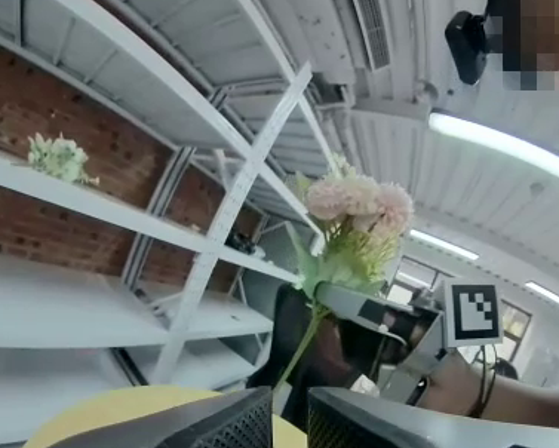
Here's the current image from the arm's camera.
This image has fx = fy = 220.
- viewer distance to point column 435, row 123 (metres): 1.5
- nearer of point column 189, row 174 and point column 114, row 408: point column 114, row 408
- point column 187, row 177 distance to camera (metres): 1.4
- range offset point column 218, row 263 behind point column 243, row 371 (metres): 0.4
